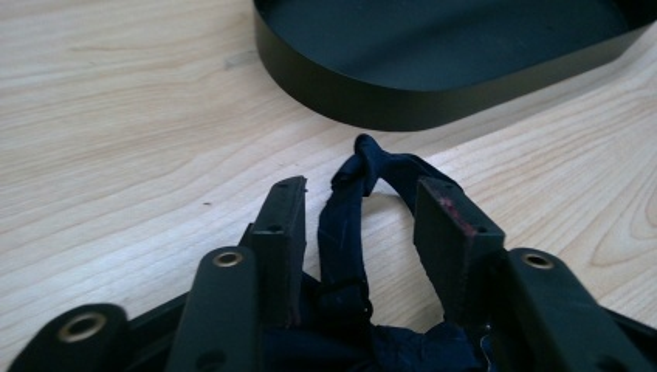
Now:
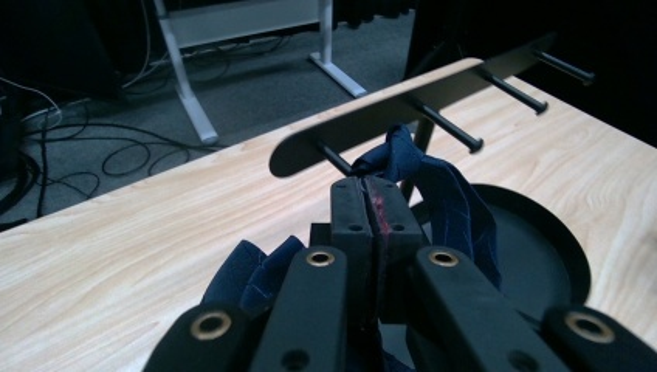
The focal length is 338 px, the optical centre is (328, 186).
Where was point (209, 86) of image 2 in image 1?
out of view
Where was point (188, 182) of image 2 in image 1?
out of view
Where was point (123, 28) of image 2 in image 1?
out of view
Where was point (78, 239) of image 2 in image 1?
out of view
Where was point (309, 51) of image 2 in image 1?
out of view
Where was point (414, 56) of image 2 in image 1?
out of view
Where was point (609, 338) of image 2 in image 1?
on the gripper
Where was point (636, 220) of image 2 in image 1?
out of view
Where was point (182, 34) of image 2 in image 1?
out of view
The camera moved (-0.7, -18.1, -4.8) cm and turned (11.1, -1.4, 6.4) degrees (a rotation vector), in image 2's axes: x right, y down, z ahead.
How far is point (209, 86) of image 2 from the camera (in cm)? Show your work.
In image 1: out of view, so can't triangulate
Depth by eye ~ 163.7 cm
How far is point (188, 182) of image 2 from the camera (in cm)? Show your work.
In image 1: out of view, so can't triangulate
Depth by eye ~ 38.7 cm
